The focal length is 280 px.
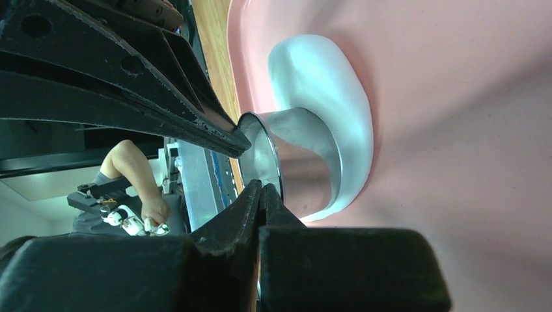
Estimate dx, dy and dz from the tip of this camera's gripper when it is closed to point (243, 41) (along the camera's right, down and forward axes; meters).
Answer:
(-0.023, -0.125, 0.115)

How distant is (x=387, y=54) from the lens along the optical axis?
11.8 cm

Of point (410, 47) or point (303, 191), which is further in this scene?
point (303, 191)

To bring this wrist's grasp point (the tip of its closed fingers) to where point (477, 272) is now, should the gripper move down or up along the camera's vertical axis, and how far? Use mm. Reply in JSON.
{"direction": "down", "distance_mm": 23}

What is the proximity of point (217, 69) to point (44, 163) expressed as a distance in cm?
483.2

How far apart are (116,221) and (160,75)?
1.01 metres

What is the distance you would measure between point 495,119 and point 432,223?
4.5cm

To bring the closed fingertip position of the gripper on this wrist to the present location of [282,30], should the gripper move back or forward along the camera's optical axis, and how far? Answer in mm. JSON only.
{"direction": "forward", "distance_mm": 47}

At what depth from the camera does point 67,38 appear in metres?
0.09

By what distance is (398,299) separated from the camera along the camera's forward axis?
2.9cm

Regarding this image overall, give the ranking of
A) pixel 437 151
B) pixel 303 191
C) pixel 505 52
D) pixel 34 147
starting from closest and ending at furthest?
pixel 505 52
pixel 437 151
pixel 303 191
pixel 34 147

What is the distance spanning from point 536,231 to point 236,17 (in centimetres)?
25.7

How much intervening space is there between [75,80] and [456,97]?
0.14 meters

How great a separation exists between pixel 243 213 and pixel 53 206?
4902 millimetres

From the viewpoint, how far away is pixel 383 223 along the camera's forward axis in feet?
0.44

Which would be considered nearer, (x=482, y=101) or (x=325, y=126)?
(x=482, y=101)

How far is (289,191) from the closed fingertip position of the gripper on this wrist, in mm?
24

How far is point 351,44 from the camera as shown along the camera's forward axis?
136 mm

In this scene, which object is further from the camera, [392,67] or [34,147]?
[34,147]

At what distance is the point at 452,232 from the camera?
0.335 feet

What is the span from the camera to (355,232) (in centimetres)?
3.5

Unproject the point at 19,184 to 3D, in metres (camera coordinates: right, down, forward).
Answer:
(-3.461, 0.408, 3.768)

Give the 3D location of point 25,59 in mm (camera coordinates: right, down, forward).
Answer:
(-84, -32, 94)

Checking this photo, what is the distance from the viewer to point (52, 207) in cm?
385.0

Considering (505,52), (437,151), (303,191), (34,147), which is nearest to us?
(505,52)

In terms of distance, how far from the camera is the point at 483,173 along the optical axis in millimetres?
90

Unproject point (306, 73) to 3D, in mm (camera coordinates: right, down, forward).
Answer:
(17, -40, 138)
